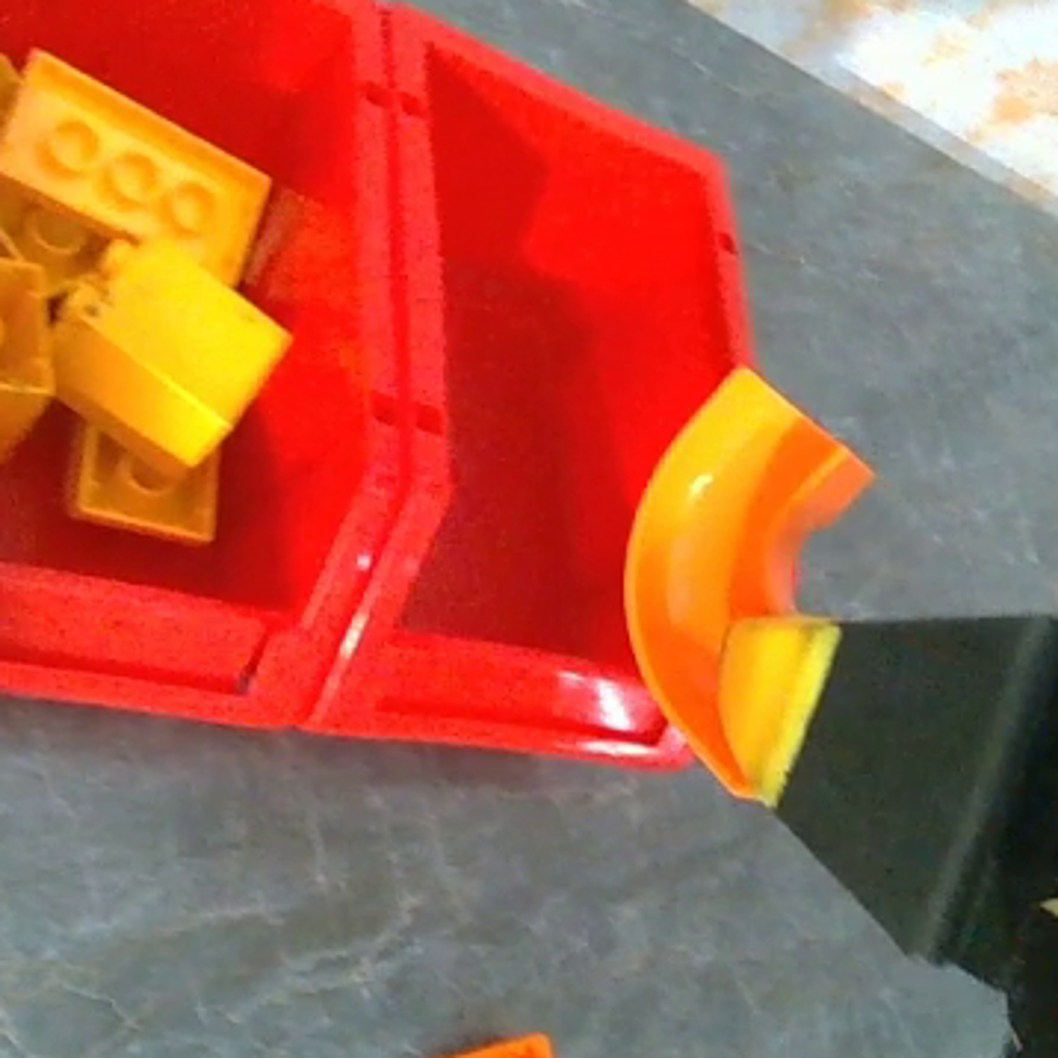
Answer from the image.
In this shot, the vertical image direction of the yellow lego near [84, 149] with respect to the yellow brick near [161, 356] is up.
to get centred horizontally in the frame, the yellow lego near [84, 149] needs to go right.
